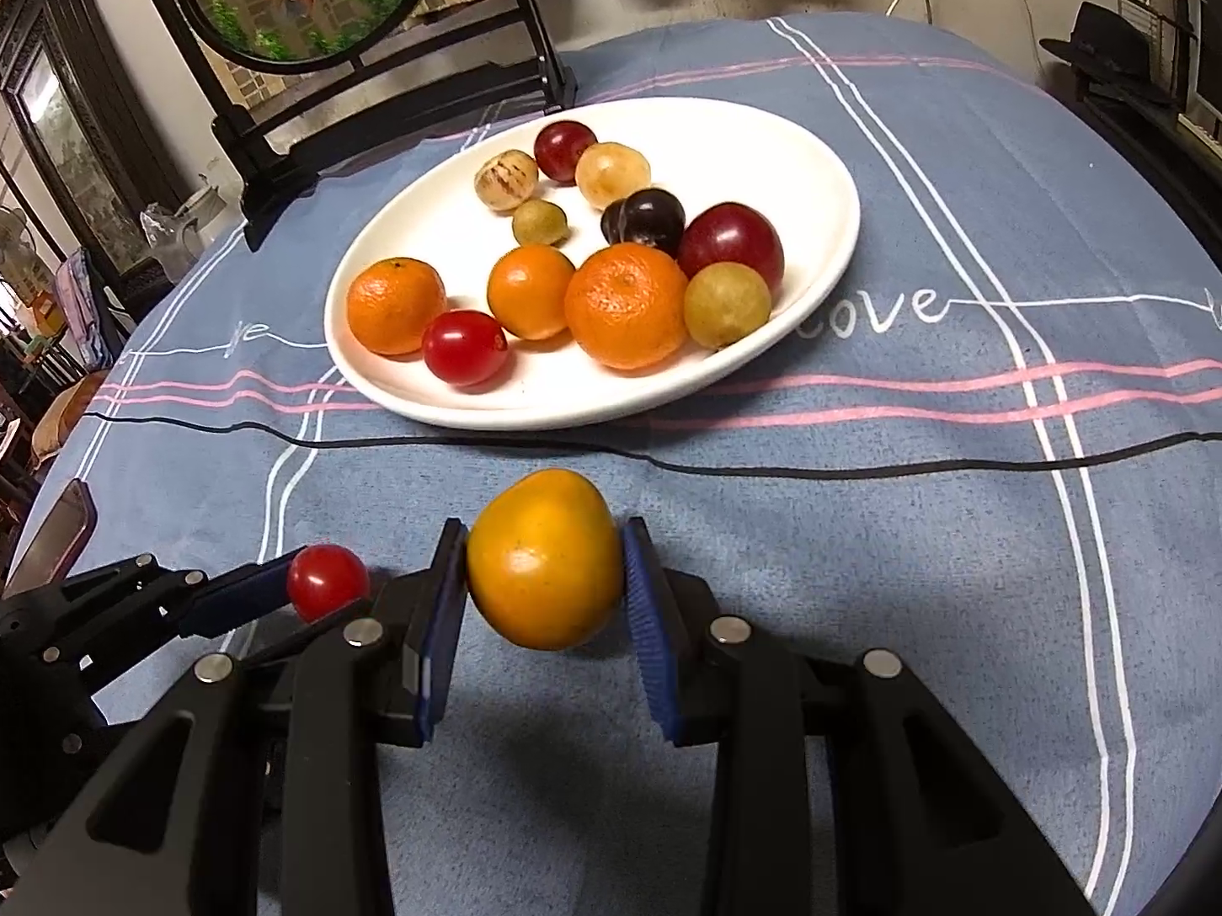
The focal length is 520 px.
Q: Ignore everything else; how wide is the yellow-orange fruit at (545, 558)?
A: About 3.5 cm, judging by the image.
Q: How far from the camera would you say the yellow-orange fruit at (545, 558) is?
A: Somewhere near 10.0 cm.
